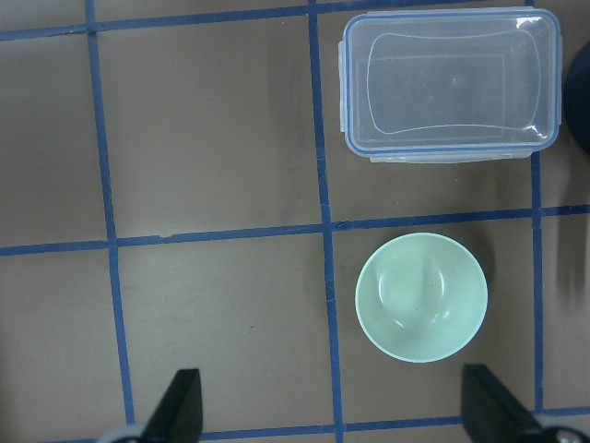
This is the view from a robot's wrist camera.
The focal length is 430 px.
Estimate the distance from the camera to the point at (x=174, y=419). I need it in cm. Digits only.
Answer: 11.5
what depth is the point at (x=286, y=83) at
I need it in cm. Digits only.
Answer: 47.4
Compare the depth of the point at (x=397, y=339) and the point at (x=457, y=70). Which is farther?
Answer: point at (x=397, y=339)
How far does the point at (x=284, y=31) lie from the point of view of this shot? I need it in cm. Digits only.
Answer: 46.9
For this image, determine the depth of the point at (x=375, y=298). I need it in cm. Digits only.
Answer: 48.3
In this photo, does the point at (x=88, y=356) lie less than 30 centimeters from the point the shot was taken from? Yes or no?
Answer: no
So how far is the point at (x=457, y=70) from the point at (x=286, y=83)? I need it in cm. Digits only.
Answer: 17.9
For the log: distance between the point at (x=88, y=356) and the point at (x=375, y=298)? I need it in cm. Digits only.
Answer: 34.1
